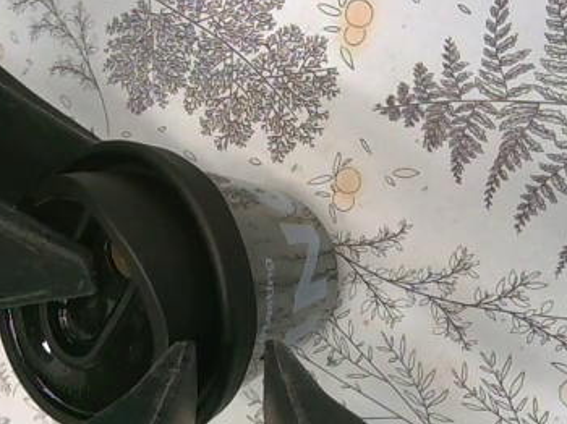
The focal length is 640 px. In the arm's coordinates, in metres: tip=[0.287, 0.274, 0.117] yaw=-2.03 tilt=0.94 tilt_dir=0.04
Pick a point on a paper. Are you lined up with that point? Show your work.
Paper: pixel (494, 73)
Going straight down, the gripper lands at: (243, 352)
Gap right in the picture ≈ 0.036 m
Gap up in the picture ≈ 0.080 m
Picture right, in the arm's axes = (cos(yaw), sin(yaw)) = (cos(-2.03), sin(-2.03)) = (-0.443, -0.896)
Picture up, in the arm's axes = (-sin(yaw), cos(yaw)) = (0.896, -0.443)
Move = gap right × picture right + gap up × picture up = 0.036 × (-0.443, -0.896) + 0.080 × (0.896, -0.443) = (0.056, -0.068) m
New position = tip + move = (0.287, 0.274) + (0.056, -0.068) = (0.343, 0.206) m
Length of the move = √(0.056² + (-0.068)²) = 0.088 m
Lined up (within 0.02 m)? 0.088 ≥ 0.02, so no
